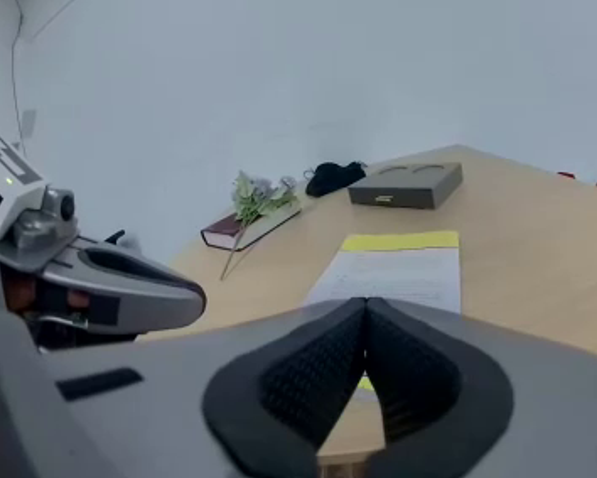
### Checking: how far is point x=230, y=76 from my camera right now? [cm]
Point x=230, y=76 is at a depth of 96.8 centimeters.

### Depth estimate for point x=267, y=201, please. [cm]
From where the picture was taken, point x=267, y=201 is about 63.8 centimeters away.

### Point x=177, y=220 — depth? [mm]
The distance from the camera to point x=177, y=220 is 1321 millimeters.

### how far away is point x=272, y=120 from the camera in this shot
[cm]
Looking through the camera, point x=272, y=120 is about 101.6 centimeters away.

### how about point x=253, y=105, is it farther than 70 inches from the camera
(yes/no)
No

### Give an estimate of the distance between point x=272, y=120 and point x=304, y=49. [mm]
The vector from point x=272, y=120 to point x=304, y=49 has a length of 326 millimeters.

